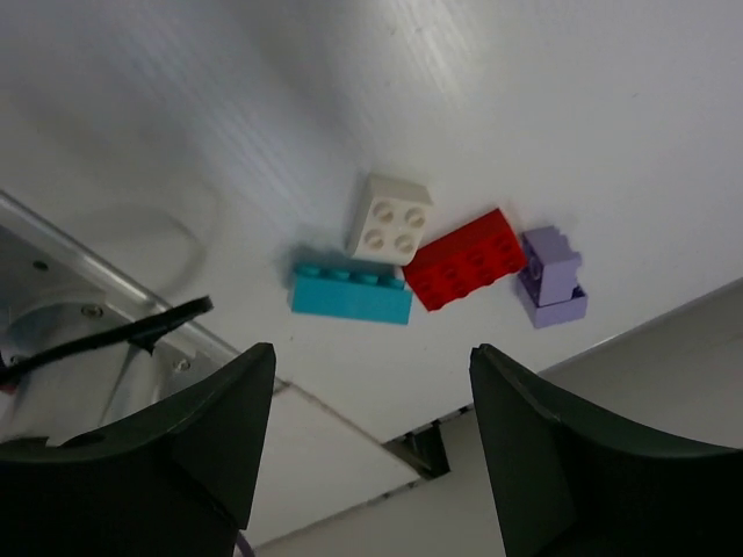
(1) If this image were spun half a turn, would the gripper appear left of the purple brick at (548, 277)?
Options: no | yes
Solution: no
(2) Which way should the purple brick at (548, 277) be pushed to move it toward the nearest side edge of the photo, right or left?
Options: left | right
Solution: right
